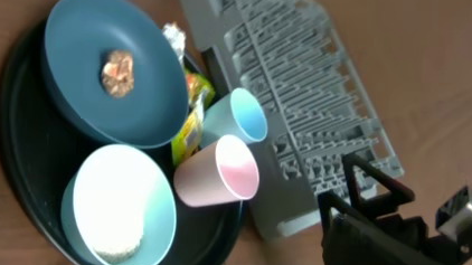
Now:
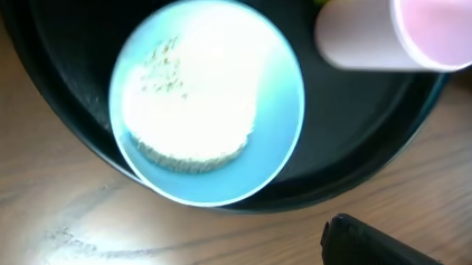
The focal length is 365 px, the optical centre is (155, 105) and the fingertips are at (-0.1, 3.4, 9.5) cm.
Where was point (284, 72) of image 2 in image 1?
[164, 195]
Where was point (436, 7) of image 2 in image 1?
[233, 171]
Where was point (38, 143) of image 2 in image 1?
out of view
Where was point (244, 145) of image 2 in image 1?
[138, 246]
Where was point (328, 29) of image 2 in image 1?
[181, 181]
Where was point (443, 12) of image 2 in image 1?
[237, 174]
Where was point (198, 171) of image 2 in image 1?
[110, 262]
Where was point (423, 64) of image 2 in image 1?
[233, 194]
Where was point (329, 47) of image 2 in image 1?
[182, 192]
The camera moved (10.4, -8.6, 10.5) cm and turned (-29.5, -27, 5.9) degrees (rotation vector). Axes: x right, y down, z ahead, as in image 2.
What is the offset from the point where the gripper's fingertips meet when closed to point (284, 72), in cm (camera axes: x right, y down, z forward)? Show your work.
Same point in image 1: (164, 195)
Lens distortion: small
Without the rotation = (164, 195) rotated by (29.5, 27, -5.9) degrees = (358, -14)
Shift in y = -14 − 72 = -86 px
Pixels from centre = -14 − 105 = -119 px
Depth = (focal length × move down − pixels from centre × move ahead) / shift = (365 × (-8.6) − (-119) × 10.5) / (-86) = (-3139 − (-1249.5)) / (-86) = -1889.5 / (-86) = 22.0 cm
Right of the camera = (x − centre x) × depth / focal length = (284 − 155) × 22.0 / 365 = 7.8 cm
Down from the camera = (y − centre y) × depth / focal length = (72 − 105) × 22.0 / 365 = -2.0 cm
From the fingertips = (right, down, depth) − fingertips = (7.8, -2.0, 22.0) − (-0.1, 3.4, 9.5) = (7.9, -5.4, 12.5) cm
Between the fingers? no
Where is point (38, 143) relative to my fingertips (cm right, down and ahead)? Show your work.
Same point in image 1: out of view, so can't triangulate
Estimated depth ≈ 23.2 cm
Right of the camera = (x − centre x) × depth / focal length = (38 − 155) × 23.2 / 365 = -7.4 cm
Down from the camera = (y − centre y) × depth / focal length = (143 − 105) × 23.2 / 365 = 2.4 cm
From the fingertips = (right, down, depth) − fingertips = (-7.4, 2.4, 23.2) − (-0.1, 3.4, 9.5) = (-7.3, -1.0, 13.7) cm
Between the fingers? no
